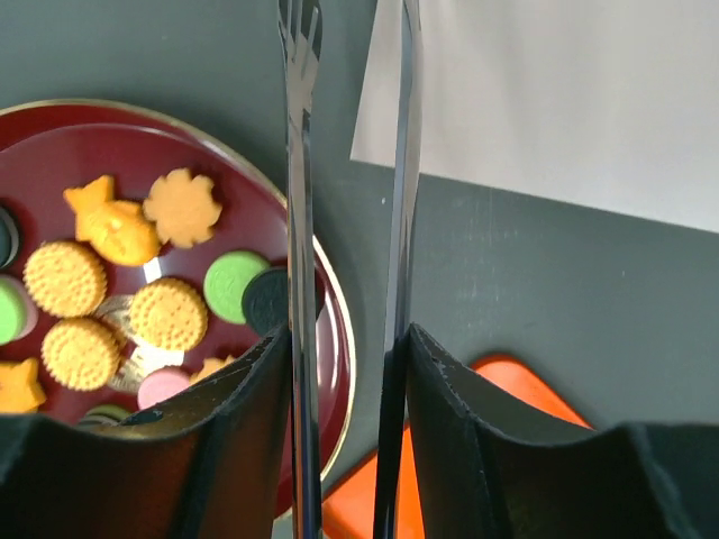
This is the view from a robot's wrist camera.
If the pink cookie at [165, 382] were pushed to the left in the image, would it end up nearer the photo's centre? No.
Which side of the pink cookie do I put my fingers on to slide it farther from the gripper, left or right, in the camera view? Right.
